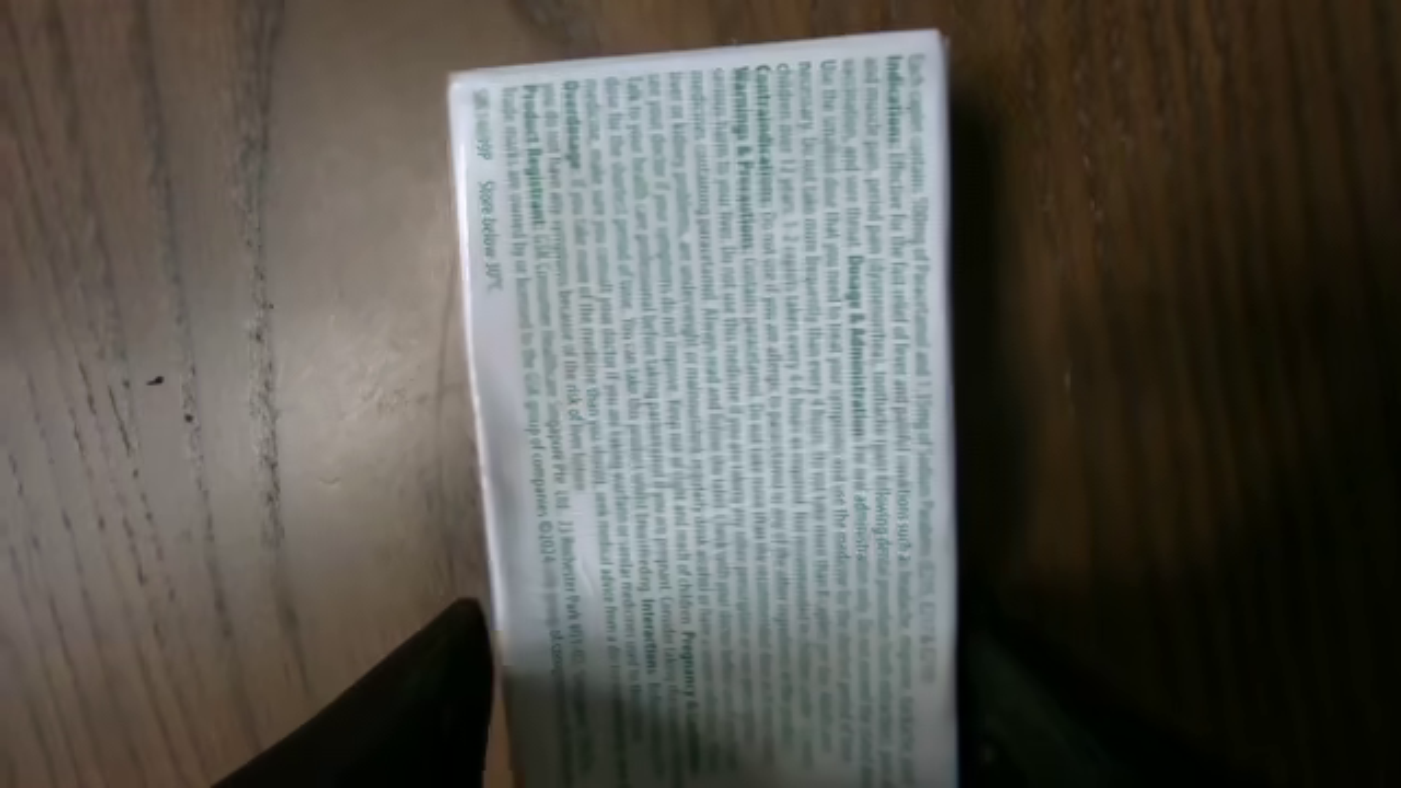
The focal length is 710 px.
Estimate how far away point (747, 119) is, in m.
0.07
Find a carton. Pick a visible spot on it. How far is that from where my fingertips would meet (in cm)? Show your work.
Where the fingertips would meet: at (692, 651), depth ≈ 9.5 cm
Carton: at (714, 395), depth ≈ 7.6 cm
Ahead = object depth - fingertip depth = 7.6 - 9.5 = -1.9 cm
Right of the fingertips ≈ 0.2 cm
Down from the fingertips ≈ -3.4 cm
Distance = √(ahead² + right² + down²) = √((-1.9)² + 0.2² + (-3.4)²) = 3.9 cm
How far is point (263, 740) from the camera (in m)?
0.11
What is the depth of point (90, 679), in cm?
11.7
